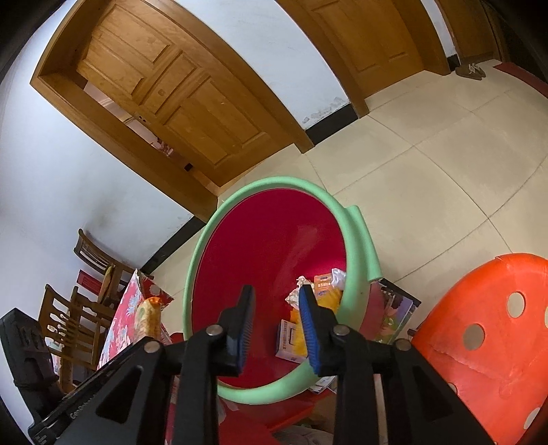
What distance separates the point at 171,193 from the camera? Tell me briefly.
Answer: Maybe 52.1 in.
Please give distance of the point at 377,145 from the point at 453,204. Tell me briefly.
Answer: 20.3 in or so.
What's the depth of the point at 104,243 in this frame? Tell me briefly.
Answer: 60.1 in or so.
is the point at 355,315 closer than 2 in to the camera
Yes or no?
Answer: no
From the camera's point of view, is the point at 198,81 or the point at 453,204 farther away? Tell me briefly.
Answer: The point at 198,81 is more distant.
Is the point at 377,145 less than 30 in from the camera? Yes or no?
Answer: no
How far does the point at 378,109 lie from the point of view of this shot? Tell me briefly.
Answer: About 40.3 in.
